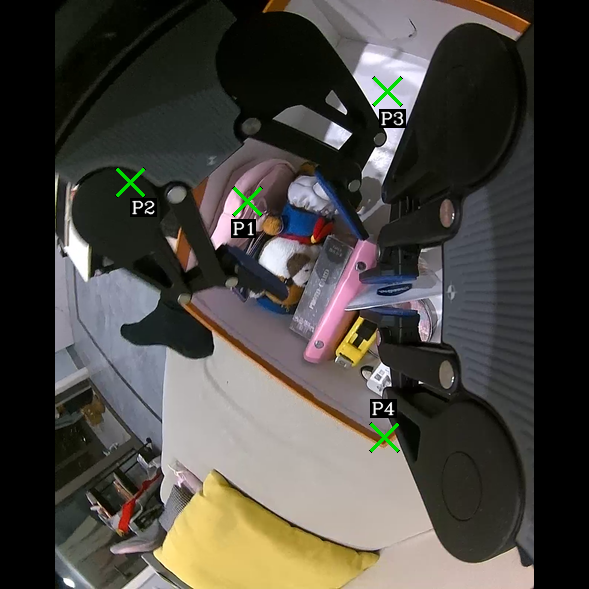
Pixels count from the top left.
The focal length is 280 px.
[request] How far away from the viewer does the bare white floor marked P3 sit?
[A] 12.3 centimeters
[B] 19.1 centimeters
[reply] B
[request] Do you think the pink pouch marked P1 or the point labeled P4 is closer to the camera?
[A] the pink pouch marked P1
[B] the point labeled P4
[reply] B
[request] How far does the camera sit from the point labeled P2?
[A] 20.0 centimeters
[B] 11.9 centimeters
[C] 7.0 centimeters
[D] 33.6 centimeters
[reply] C
